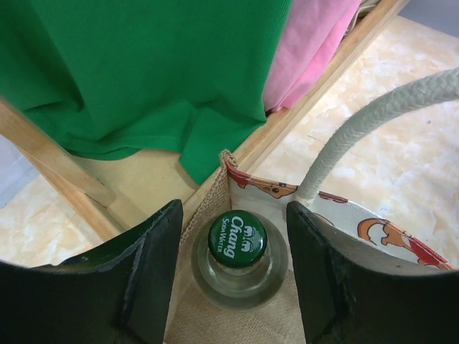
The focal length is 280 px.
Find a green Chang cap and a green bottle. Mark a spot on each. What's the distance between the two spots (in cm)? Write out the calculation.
Green Chang cap: pixel (238, 238), depth ~ 12.5 cm
Green bottle: pixel (239, 258), depth ~ 12.1 cm
Gap across the image ~ 0.8 cm
Depth gap = 12.5 - 12.1 = 0.4 cm
Straight-line distance = sqrt(gap across the image**2 + depth gap**2) = sqrt(0.8**2 + 0.4**2) = 0.9 cm
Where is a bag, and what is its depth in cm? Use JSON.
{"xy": [195, 322], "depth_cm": 25.9}
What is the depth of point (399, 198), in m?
0.304
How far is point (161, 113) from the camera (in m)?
0.320
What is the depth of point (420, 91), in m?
0.082
